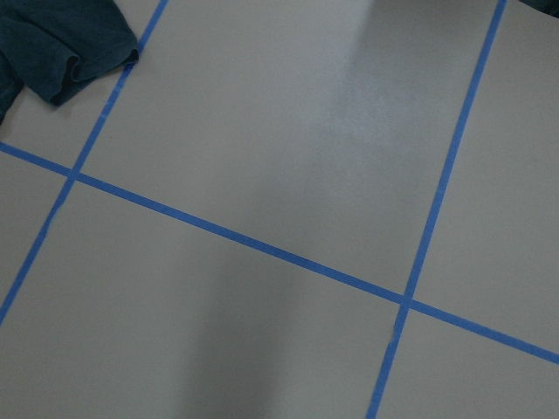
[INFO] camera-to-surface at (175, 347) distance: 42.5 centimetres
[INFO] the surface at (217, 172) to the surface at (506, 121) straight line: 34.5 centimetres
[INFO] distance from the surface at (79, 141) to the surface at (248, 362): 32.0 centimetres
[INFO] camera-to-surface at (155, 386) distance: 41.7 centimetres
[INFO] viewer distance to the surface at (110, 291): 43.8 centimetres
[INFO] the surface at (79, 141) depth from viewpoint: 47.8 centimetres
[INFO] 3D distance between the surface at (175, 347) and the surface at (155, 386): 4.2 centimetres
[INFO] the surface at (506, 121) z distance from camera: 47.7 centimetres
